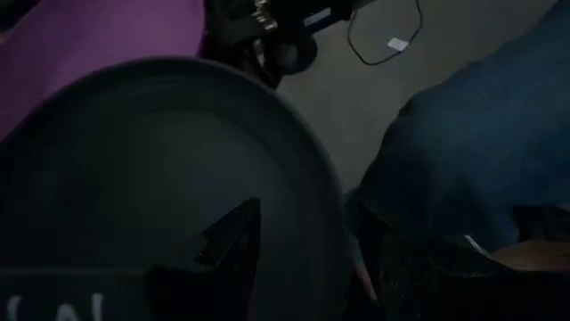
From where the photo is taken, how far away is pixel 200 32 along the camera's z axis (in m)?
0.206

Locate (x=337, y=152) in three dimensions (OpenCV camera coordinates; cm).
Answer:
(18.6, -4.2, 105.8)

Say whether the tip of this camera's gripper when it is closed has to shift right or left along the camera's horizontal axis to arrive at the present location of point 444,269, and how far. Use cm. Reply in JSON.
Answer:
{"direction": "right", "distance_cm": 2.2}

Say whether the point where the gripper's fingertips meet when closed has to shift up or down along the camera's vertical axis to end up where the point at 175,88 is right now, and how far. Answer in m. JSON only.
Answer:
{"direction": "up", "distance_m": 0.058}

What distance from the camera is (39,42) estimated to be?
270 millimetres

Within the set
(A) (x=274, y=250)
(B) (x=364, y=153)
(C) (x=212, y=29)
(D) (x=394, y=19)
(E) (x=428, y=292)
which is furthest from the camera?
(D) (x=394, y=19)

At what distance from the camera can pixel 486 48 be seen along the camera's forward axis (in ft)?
3.621

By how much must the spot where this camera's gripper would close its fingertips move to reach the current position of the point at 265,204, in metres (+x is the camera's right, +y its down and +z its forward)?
(-0.021, 0.001, 0.034)

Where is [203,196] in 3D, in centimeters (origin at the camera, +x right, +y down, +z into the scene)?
(-4.3, 1.7, 14.9)

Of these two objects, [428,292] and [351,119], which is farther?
[351,119]

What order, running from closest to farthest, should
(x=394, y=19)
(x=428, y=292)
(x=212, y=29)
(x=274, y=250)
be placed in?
(x=428, y=292)
(x=274, y=250)
(x=212, y=29)
(x=394, y=19)

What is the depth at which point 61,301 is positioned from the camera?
34 millimetres

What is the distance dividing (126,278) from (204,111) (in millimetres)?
126

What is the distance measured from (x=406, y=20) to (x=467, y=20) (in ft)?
0.774

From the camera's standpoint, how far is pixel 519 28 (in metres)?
1.114

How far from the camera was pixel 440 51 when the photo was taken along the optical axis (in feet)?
3.750

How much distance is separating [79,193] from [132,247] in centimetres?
4.1

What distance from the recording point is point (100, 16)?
0.271 meters

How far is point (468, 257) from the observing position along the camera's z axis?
2.51 inches

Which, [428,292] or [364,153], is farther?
[364,153]

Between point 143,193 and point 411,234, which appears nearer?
point 411,234

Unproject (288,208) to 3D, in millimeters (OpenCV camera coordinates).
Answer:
(0, 22, 141)

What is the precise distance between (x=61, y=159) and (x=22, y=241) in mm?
42

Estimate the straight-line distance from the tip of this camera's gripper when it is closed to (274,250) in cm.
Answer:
3.8

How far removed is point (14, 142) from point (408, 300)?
0.605 feet

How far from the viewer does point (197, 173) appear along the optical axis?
0.151m

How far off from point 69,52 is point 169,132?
20.6 centimetres
